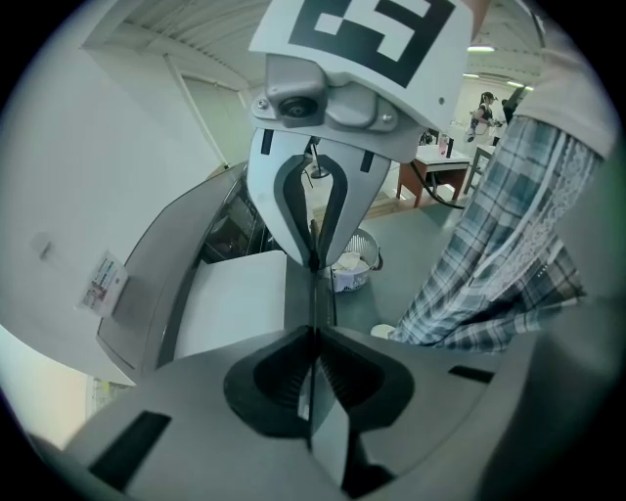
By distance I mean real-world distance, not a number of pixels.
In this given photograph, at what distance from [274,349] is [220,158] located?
2.411m

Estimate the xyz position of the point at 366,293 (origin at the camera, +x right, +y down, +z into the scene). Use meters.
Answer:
(0.370, 0.267, 0.935)

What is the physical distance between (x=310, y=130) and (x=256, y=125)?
35 millimetres

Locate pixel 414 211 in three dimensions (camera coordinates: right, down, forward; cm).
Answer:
(99.1, -39.8, 122.2)

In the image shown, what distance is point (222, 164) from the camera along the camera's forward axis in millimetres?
1655

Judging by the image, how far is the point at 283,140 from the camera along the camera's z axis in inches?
3.20

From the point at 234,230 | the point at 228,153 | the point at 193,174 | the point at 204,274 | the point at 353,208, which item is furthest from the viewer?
the point at 228,153

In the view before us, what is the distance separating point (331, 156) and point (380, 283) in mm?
1014

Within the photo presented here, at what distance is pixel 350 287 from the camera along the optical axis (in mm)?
783

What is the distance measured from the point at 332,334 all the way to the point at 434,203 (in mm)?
1771

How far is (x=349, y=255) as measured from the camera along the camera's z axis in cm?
106.0

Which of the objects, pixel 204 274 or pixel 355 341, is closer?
pixel 355 341

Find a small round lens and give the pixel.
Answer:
(298, 108)

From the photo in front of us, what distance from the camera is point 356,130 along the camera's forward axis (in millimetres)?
72

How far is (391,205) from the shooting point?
4.742 ft

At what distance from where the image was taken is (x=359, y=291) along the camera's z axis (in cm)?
95.4

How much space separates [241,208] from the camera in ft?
1.007

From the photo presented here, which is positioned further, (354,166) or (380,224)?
(380,224)
